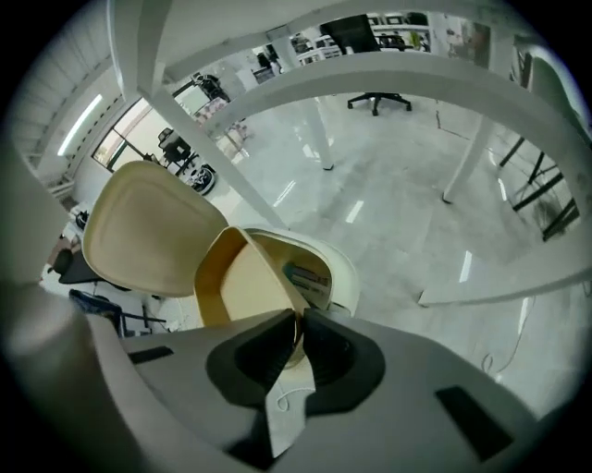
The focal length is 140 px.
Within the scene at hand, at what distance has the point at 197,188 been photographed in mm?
1455

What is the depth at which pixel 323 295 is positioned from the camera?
42.9 cm

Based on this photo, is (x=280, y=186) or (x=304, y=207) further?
(x=280, y=186)

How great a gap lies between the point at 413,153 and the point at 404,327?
97.1cm

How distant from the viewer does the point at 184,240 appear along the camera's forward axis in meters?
0.200

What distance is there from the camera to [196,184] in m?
1.457

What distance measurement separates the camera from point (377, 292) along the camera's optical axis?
48.2 cm

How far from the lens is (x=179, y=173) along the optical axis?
9.888 feet

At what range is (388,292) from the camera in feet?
1.527

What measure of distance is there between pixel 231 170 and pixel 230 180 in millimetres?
37

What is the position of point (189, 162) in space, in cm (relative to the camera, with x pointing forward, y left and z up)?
(263.0, 263.0, 187.2)

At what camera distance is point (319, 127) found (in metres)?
0.616

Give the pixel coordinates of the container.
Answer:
(243, 280)

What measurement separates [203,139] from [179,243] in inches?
11.67

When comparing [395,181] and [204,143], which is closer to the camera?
[204,143]

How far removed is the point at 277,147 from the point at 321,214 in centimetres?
101.9

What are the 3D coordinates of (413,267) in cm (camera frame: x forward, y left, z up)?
(46.0, -46.9, -11.5)

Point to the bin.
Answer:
(326, 267)

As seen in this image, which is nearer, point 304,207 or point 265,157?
point 304,207
